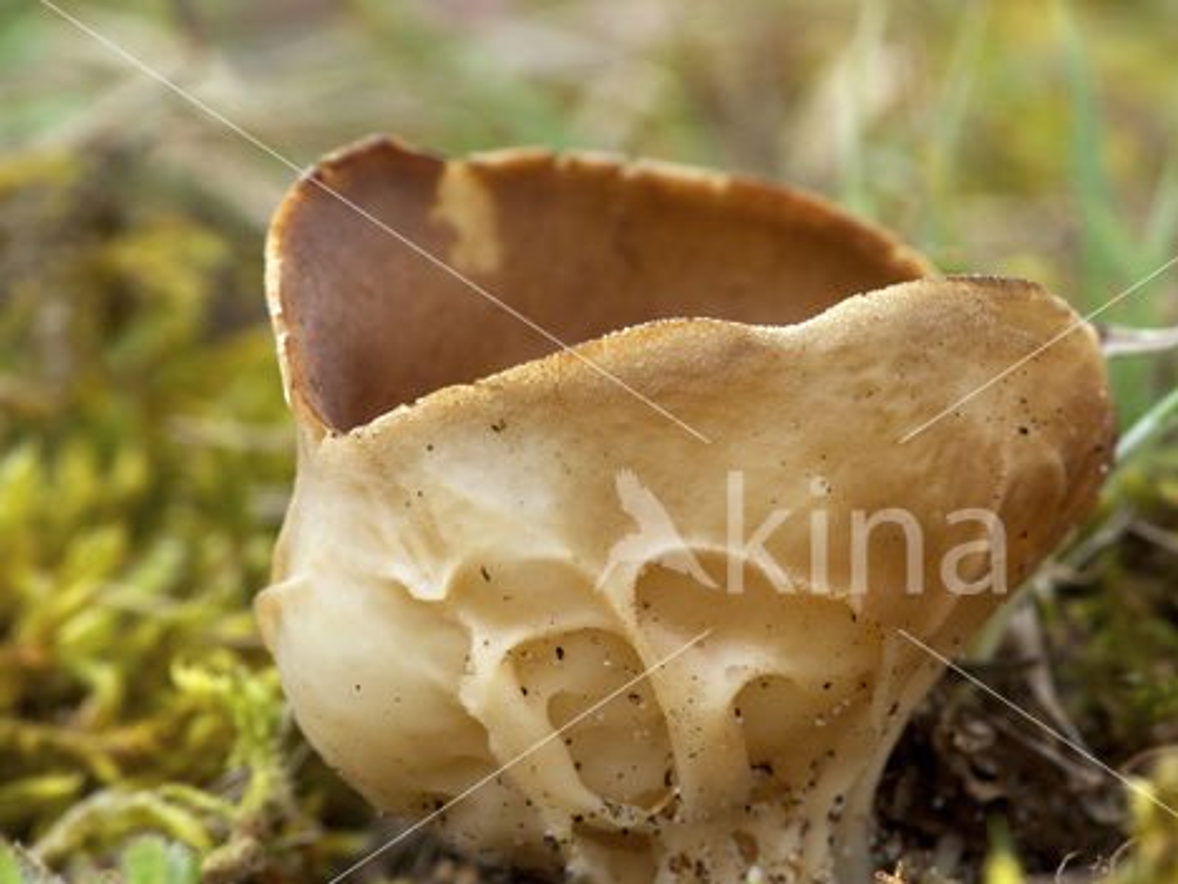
Input: Say which is nearer to the lens: pixel <471, 855> or pixel <617, 426>.
Output: pixel <617, 426>
Input: Can you tell how far the cup-shaped mushroom at <650, 504> is from the camera?
Output: about 13.8cm
Input: am i right that pixel <965, 706> is further from camera than pixel <673, 570>
Yes or no?
Output: yes
Input: Give the 3D distance separating pixel <965, 706> and the cup-shaped mushroom at <650, 504>.
Output: about 3.8cm
Input: What's the length of the vector from pixel <617, 426> to pixel <471, 855>?
Output: about 3.7cm
